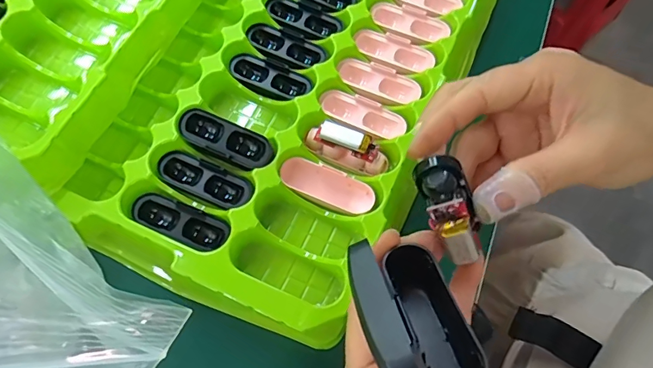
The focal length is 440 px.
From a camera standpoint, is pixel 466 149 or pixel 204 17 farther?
pixel 204 17

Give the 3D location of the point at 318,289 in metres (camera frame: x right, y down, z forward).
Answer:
(-0.005, 0.067, 0.277)

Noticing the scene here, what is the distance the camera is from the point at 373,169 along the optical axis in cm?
30.4

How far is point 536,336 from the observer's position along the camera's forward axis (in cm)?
30.1

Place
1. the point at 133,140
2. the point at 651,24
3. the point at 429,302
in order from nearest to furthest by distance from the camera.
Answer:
the point at 429,302 → the point at 133,140 → the point at 651,24

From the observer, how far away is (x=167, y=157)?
0.294m

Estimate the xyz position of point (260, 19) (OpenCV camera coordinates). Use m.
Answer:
(-0.052, -0.129, 0.342)

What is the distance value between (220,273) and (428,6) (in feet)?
0.878

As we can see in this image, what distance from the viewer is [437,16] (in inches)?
13.82

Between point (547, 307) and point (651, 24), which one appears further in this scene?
point (651, 24)

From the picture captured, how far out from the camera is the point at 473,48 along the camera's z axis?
346 mm

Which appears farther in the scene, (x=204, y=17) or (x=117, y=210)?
(x=204, y=17)

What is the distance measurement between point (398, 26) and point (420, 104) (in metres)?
0.088

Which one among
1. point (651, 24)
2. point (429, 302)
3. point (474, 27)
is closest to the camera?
point (429, 302)

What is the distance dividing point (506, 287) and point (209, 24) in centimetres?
34.9

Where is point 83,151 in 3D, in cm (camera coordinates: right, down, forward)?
(-15.2, -2.1, 27.3)

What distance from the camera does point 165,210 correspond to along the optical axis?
28.2 centimetres

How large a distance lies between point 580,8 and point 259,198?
4.494ft

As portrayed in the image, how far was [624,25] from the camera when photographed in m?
1.397

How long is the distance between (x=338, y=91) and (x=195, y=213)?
0.439ft

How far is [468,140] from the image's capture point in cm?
22.9

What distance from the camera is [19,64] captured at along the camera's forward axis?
287mm

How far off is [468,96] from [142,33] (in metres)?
0.221
